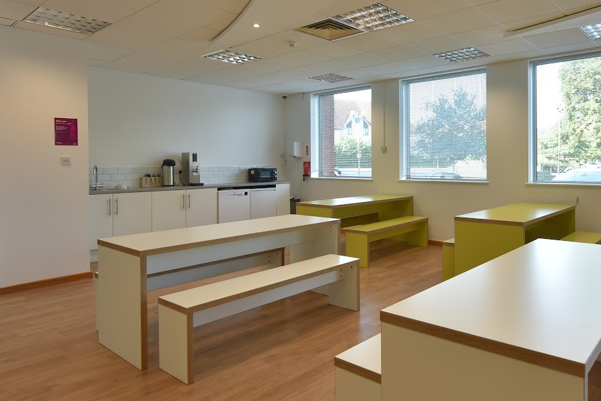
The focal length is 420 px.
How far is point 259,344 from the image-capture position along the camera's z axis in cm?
338

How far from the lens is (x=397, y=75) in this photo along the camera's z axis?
6779 mm

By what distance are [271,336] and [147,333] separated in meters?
0.87

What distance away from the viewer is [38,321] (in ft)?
14.0

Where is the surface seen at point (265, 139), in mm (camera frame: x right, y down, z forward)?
(-651, -1284, 8995)

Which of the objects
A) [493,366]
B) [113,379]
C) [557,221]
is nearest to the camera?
[493,366]

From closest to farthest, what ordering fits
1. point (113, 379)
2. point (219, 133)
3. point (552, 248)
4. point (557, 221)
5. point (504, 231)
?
1. point (552, 248)
2. point (113, 379)
3. point (504, 231)
4. point (557, 221)
5. point (219, 133)

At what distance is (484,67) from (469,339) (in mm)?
5603

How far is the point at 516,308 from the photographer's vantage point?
1.52 meters

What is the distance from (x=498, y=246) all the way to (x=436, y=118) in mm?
3303

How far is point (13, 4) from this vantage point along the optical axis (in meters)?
4.31

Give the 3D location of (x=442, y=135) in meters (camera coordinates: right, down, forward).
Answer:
(2.36, -1.08, 6.62)

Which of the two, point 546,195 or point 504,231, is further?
point 546,195

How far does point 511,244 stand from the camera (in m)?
3.80

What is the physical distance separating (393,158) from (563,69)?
122 inches

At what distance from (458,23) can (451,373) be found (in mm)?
3735

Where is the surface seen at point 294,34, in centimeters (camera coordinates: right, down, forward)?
(-4, -186, 469)

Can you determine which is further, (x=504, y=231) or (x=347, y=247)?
(x=347, y=247)

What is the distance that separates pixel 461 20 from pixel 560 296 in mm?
3247

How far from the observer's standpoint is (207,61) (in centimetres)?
622

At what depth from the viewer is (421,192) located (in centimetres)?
684

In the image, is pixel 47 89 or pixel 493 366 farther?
pixel 47 89

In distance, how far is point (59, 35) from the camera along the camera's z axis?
529 cm
